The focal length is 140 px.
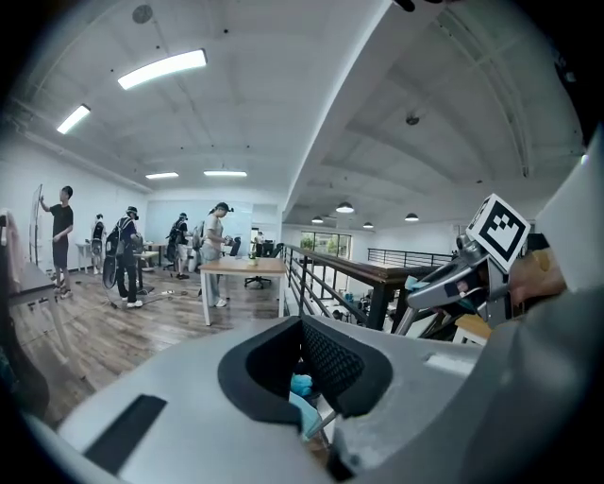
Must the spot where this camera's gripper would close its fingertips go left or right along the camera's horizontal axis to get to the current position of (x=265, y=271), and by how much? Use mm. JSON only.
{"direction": "left", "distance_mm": 401}

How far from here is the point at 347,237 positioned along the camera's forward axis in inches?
296.76

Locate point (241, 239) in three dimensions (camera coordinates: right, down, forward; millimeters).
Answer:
(-2035, -122, 4634)

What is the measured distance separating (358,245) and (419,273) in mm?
7659

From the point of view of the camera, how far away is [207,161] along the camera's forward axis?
12.759ft

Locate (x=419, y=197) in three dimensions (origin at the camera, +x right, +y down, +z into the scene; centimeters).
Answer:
(501.3, -195.6, 487.2)

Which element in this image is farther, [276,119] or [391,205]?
[391,205]

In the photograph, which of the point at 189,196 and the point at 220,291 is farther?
the point at 189,196

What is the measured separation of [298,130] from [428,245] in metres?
6.107

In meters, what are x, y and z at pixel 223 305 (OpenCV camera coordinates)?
(-1.242, 1.000, 2.009)

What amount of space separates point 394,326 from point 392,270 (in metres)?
0.285

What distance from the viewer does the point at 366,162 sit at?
365.2 cm

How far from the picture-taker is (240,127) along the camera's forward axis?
267.5 cm

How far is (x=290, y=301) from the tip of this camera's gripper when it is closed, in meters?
2.413

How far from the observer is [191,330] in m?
1.276

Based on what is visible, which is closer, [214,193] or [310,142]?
[310,142]

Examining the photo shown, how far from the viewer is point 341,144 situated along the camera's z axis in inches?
121.64

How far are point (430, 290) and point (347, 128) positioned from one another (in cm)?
365.1

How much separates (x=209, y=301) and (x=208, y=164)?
15.210 ft

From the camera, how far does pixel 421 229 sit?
5003 millimetres

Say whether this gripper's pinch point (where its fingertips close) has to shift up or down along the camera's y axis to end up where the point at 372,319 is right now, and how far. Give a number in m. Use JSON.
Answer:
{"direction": "down", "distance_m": 0.245}

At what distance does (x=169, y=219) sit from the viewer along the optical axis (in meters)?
3.973

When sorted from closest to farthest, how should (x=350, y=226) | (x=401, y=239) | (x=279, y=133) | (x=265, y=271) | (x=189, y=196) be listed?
(x=265, y=271) → (x=279, y=133) → (x=189, y=196) → (x=401, y=239) → (x=350, y=226)

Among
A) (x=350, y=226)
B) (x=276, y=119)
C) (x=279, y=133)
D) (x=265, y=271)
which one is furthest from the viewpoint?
(x=350, y=226)

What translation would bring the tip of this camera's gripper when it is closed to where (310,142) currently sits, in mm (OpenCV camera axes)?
(110, -1262, 1387)

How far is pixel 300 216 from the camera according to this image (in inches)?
274.68

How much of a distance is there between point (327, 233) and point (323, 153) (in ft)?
19.304
